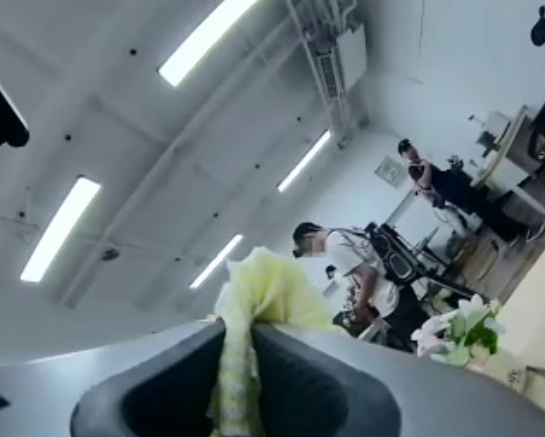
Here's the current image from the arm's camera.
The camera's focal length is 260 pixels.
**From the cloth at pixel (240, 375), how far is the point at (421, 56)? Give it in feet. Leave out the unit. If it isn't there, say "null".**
13.5

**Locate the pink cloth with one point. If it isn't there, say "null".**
null

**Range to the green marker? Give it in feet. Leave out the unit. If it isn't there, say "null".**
null

